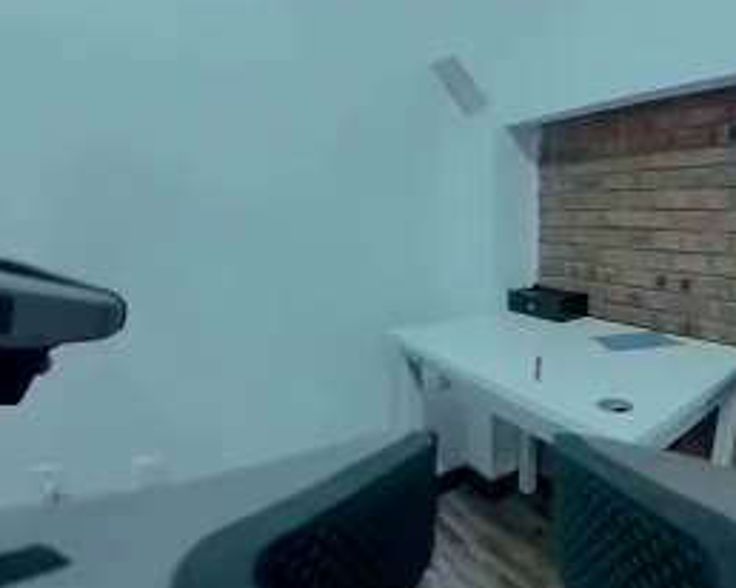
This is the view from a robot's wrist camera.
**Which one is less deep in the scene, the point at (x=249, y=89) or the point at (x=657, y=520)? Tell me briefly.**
The point at (x=657, y=520) is nearer the lens.

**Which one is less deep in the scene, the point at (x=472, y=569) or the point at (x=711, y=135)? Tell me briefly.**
The point at (x=711, y=135) is nearer the lens.

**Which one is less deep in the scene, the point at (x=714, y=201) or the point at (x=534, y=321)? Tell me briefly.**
The point at (x=714, y=201) is nearer the lens.

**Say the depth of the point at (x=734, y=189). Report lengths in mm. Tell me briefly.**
Approximately 791 mm.

